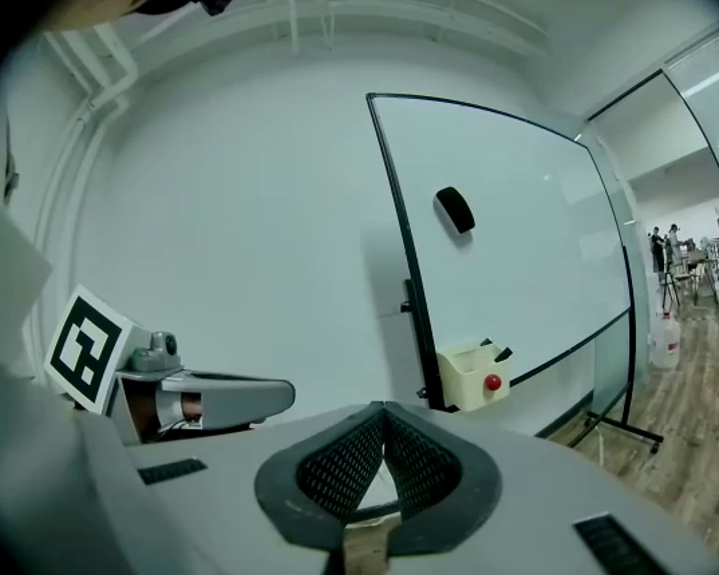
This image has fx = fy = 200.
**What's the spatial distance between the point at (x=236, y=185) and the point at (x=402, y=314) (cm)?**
They're about 96.4 cm apart.

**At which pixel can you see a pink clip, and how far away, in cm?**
I can't tell, because I don't see any pink clip.

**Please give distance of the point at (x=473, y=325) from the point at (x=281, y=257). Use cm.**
Looks like 73.8 cm.

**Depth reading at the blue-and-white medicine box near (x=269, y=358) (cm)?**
The camera can't see the blue-and-white medicine box from here.

